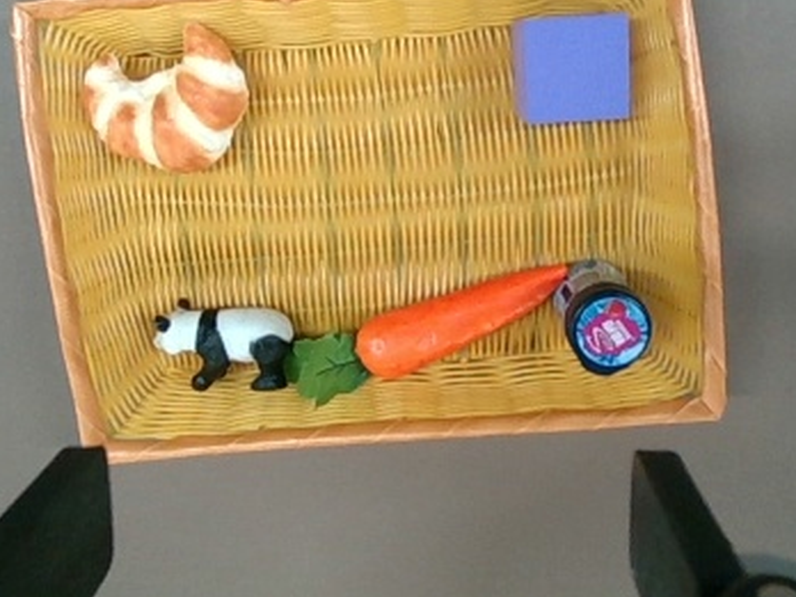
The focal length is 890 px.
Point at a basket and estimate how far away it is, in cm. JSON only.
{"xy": [385, 181], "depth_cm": 57.9}
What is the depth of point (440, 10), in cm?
54.2
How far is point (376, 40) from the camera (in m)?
0.571
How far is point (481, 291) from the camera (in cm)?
56.5
